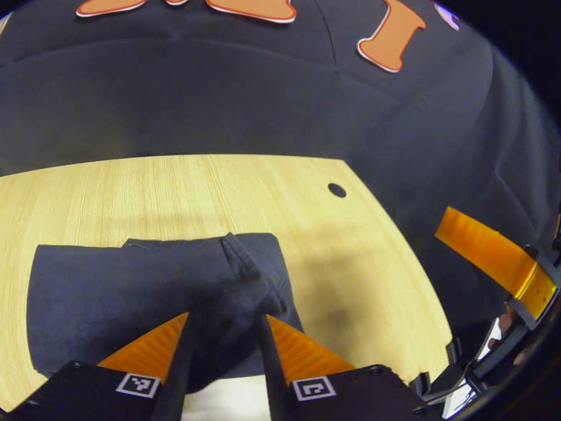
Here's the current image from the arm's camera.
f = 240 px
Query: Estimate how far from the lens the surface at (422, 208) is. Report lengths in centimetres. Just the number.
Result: 74.6
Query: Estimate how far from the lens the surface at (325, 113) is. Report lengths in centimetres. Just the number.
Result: 38.4
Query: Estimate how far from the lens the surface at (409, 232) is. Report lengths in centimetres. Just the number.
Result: 90.3
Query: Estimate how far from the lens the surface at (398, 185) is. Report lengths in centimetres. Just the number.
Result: 60.8
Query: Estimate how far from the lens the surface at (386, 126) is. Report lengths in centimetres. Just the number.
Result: 41.1
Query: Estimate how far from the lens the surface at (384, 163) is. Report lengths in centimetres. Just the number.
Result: 51.4
